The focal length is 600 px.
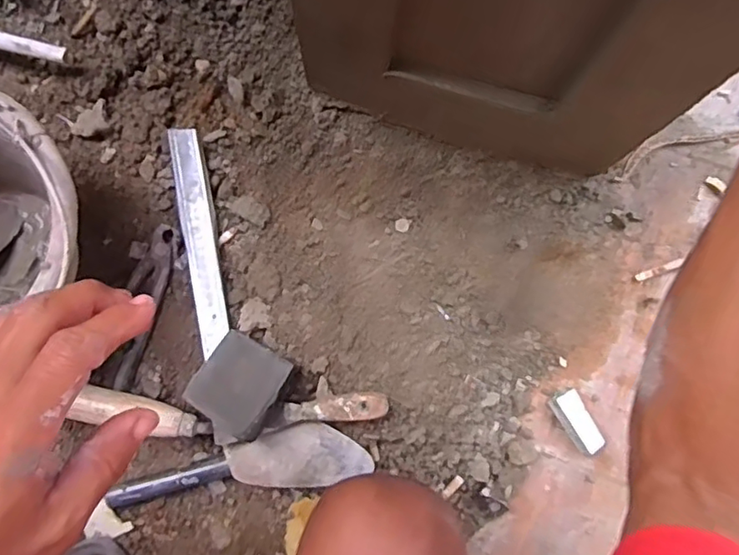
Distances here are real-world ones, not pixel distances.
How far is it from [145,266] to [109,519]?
10.17 inches

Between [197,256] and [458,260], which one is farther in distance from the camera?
[458,260]

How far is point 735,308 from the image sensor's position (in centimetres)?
29.5

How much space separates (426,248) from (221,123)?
0.884 ft

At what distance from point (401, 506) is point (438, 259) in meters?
0.363

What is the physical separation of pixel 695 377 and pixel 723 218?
0.261 ft

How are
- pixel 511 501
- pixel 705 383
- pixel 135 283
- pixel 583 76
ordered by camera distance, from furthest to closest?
pixel 511 501
pixel 135 283
pixel 583 76
pixel 705 383

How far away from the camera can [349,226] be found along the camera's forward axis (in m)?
0.682

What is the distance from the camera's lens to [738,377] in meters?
0.294

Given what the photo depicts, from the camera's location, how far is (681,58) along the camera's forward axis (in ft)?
1.518

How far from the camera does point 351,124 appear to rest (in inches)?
27.86

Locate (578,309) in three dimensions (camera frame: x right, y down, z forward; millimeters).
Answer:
(241, 37, 713)

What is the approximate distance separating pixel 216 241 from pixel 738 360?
0.462 meters

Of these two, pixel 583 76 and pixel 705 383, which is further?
pixel 583 76

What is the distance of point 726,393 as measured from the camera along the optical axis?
11.68 inches

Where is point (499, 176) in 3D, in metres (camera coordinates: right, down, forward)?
(0.153, -0.119, 0.719)

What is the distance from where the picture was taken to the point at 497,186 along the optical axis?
0.718 metres

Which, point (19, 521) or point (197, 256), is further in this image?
point (197, 256)

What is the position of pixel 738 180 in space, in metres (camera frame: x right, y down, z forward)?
(0.177, -0.047, 0.301)

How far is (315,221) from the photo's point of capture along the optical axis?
0.670m

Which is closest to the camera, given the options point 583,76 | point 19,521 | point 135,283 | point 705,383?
point 19,521

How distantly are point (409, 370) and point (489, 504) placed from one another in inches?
7.00

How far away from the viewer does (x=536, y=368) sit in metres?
0.692
